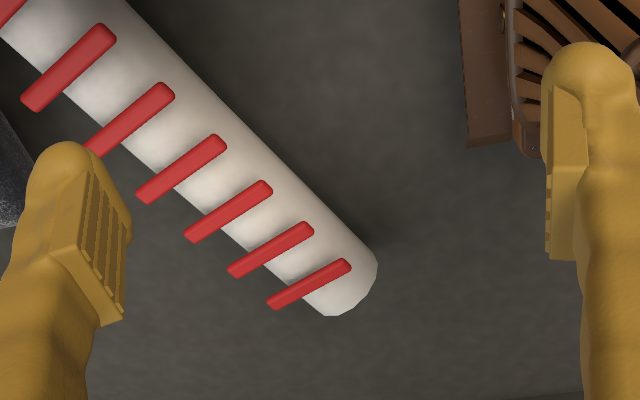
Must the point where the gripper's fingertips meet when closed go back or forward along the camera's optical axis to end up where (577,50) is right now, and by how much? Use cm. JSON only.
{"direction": "back", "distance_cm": 2.5}

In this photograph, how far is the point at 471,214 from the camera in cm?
139.3

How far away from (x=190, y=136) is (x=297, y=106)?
0.891ft

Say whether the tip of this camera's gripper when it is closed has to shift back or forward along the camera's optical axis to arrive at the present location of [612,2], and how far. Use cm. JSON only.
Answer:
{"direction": "forward", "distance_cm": 56.7}

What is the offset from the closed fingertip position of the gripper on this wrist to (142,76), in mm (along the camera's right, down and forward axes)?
(-310, -203, 853)

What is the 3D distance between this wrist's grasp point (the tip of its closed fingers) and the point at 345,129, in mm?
1128

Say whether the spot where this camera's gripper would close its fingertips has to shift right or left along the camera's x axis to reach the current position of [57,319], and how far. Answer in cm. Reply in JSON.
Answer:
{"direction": "left", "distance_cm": 4.5}

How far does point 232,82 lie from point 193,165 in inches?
9.48

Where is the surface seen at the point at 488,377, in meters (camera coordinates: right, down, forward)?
(0.536, 0.565, 1.796)

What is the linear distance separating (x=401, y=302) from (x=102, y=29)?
1.063 metres

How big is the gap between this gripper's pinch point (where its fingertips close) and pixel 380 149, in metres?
1.160

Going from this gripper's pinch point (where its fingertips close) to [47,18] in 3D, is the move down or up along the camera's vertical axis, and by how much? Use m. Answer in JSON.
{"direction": "up", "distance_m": 0.279}

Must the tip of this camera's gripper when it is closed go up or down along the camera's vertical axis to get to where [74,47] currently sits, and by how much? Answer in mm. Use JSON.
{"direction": "up", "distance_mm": 232}

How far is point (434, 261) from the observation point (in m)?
1.492

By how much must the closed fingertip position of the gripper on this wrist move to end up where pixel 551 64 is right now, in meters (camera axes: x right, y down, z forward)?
(0.047, -0.014, -0.021)

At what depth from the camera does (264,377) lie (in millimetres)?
1817

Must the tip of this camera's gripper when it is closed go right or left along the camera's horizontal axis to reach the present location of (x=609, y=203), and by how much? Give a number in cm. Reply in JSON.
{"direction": "right", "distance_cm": 4.4}

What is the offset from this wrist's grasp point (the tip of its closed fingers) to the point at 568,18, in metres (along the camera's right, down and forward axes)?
(0.322, -0.222, 0.595)

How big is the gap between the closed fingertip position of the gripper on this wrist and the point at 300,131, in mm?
1132

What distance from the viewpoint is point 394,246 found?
146.2cm
